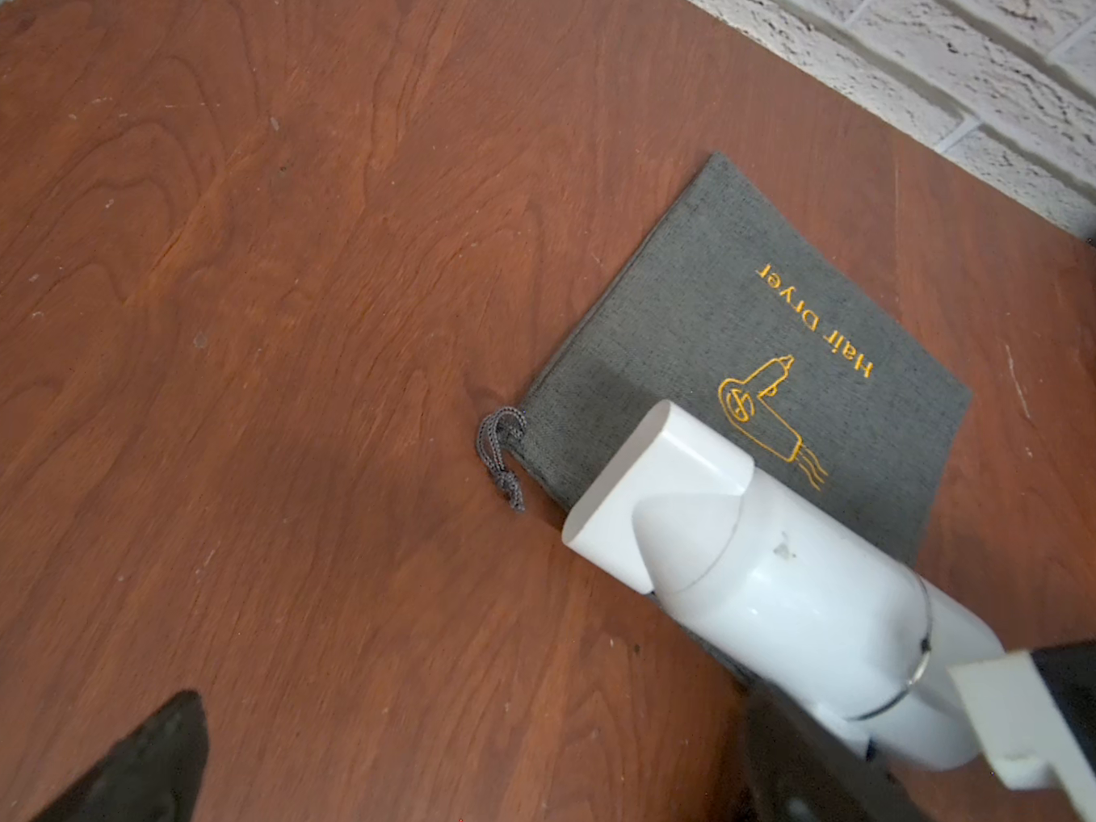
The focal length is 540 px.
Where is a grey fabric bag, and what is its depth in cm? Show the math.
Location: (726, 325)
Edge pixels: (601, 299), (911, 562)
Size in the image = √((911 − 601)² + (562 − 299)²) = 407 px
Physical size ≈ 20.9 cm
Distance = focal length × physical size ÷ size in the image = 540 × 20.9 ÷ 407 = 27.7 cm
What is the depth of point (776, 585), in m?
0.189
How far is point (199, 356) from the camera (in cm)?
22.6
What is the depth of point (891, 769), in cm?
24.3
